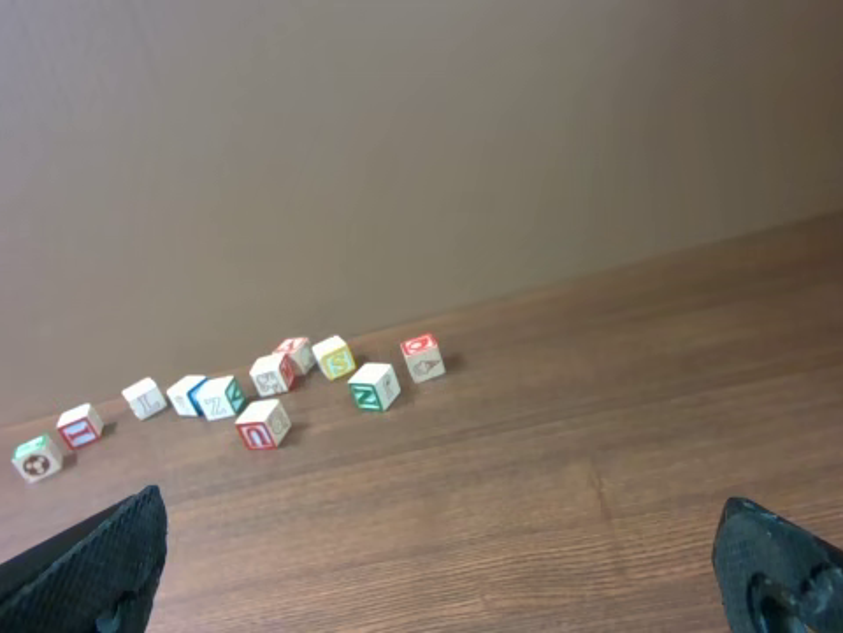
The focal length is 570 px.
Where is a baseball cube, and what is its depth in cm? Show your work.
Location: (420, 349)
Edge pixels: (416, 338), (430, 378)
Apparent size = √((430 - 416)² + (378 - 338)²) = 42 px
True size ≈ 3.8 cm
Distance = focal length × true size / apparent size = 570 × 3.8 / 42 = 51.6 cm
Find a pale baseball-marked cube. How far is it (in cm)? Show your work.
Location: (373, 384)
Edge pixels: (367, 362), (381, 410)
Apparent size = √((381 - 367)² + (410 - 362)²) = 50 px
True size ≈ 4.2 cm
Distance = focal length × true size / apparent size = 570 × 4.2 / 50 = 47.9 cm
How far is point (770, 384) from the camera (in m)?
0.38
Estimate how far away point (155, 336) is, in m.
0.64
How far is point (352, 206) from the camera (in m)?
0.59
